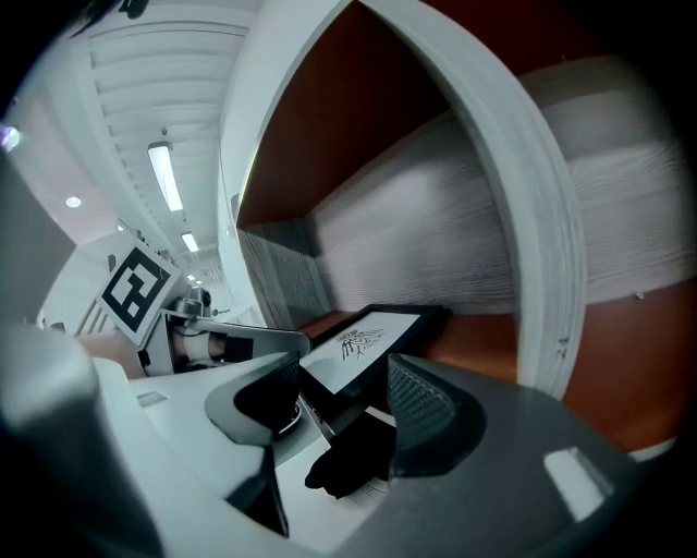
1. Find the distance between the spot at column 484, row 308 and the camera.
0.135 m.
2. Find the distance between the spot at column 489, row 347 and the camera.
0.095 m.
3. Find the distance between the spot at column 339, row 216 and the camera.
0.240 m.
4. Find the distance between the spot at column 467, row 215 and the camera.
0.126 m.
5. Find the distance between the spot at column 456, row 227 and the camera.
0.136 m.
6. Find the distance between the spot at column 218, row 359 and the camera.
0.105 m.
